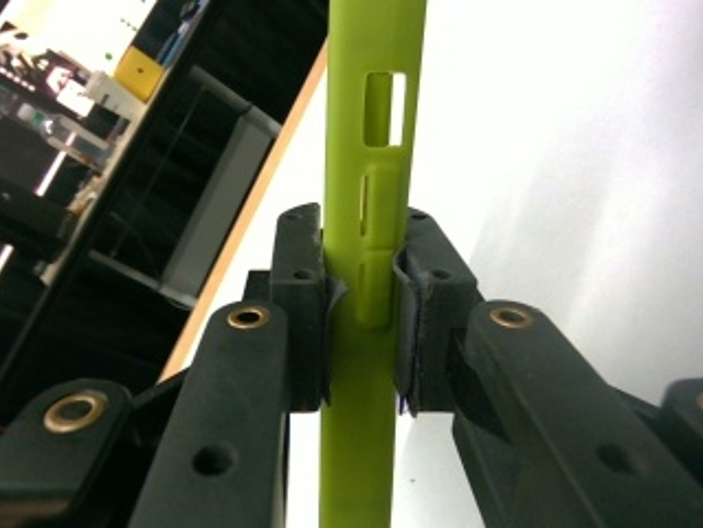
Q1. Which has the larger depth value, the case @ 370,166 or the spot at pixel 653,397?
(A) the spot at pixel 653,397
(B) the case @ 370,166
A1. (A)

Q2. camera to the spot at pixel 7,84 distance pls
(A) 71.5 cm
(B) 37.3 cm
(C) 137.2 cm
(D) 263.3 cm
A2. (C)

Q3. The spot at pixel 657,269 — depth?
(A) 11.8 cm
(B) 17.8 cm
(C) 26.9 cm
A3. (B)

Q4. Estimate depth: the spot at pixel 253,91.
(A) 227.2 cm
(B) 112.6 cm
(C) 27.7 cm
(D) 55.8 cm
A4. (A)

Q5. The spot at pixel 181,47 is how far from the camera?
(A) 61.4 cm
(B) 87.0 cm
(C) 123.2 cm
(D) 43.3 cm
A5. (C)

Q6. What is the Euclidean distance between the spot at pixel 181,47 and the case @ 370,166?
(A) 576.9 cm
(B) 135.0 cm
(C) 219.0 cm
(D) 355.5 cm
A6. (B)

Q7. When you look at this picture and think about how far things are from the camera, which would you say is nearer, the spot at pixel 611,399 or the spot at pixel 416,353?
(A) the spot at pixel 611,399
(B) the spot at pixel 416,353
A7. (A)

